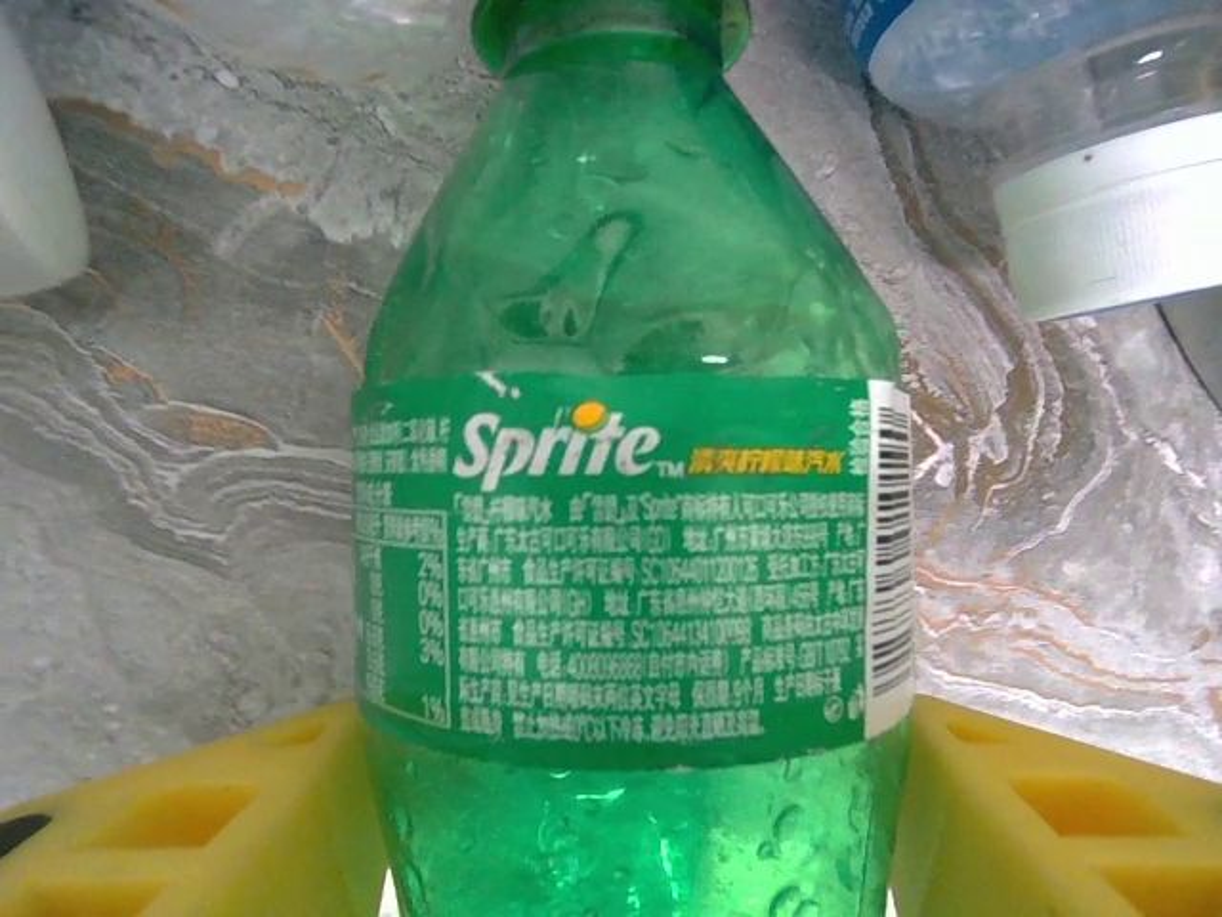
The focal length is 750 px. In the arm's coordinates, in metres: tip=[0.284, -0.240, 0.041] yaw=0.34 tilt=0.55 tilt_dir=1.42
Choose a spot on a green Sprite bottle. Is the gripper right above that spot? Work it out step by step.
Green Sprite bottle: at (631, 575)
Going straight down, the gripper lands at: (630, 741)
Gap right in the image ≈ -0.009 m
Gap up in the image ≈ 0.025 m
Image right, in the arm's axes = (cos(yaw), sin(yaw)) = (cos(0.34), sin(0.34)) = (0.943, 0.333)
Image up, in the arm's axes = (-sin(yaw), cos(yaw)) = (-0.333, 0.943)
Move = gap right · image right + gap up · image up = -0.009 · (0.943, 0.333) + 0.025 · (-0.333, 0.943) = (-0.017, 0.021) m
Goal = tip + move = (0.284, -0.240) + (-0.017, 0.021) = (0.267, -0.219) m
Distance to move = √((-0.017)² + 0.021²) = 0.027 m
Lined up (within 0.02 m)? 0.027 ≥ 0.02, so no
